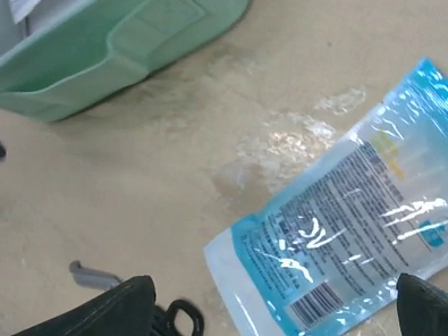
To center on the blue packet at 415,189, the arm must translate right.
The remaining forward travel before the fingers are even with the blue packet at 415,189 is 3.2 inches.
